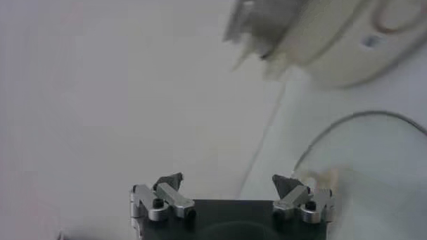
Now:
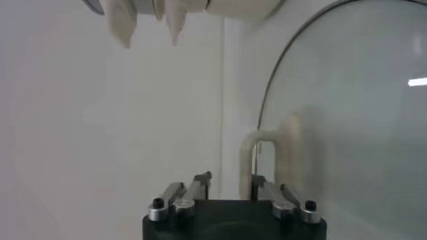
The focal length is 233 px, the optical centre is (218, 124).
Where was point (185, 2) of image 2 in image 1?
[285, 61]
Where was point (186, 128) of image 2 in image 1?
[230, 133]
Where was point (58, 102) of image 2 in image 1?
[140, 78]
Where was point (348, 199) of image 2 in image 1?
[351, 230]
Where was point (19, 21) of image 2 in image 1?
[136, 8]
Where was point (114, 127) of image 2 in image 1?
[175, 111]
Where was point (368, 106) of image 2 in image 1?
[386, 176]
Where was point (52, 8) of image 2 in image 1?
[162, 5]
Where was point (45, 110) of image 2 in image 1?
[129, 81]
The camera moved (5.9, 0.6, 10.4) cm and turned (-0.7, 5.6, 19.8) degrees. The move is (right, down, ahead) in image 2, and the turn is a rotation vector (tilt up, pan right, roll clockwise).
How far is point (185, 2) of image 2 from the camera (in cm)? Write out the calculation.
Match in image 1: (285, 61)
Lens distortion: small
With the camera's turn undone = (285, 61) rotated by (0.7, -5.6, -19.8) degrees = (236, 44)
Disparity in x = 236 - 185 = 51 px
Pixels from centre = 236 - 218 = 18 px
Depth = (focal length * move right - pixels from centre * move ahead) / disparity = (233 * 5.9 - 18 * 10.4) / 51 = (1374.7 - 187.2) / 51 = 1187.5 / 51 = 23.3 cm
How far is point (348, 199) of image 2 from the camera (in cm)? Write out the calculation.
Match in image 1: (351, 230)
Lens distortion: small
With the camera's turn undone = (351, 230) rotated by (0.7, -5.6, -19.8) degrees = (348, 177)
Disparity in y = 177 - 199 = -22 px
Pixels from centre = 177 - 124 = 53 px
Depth = (focal length * move down - pixels from centre * move ahead) / disparity = (233 * 0.6 - 53 * 10.4) / (-22) = (139.8 - 551.2) / (-22) = -411.4 / (-22) = 18.7 cm
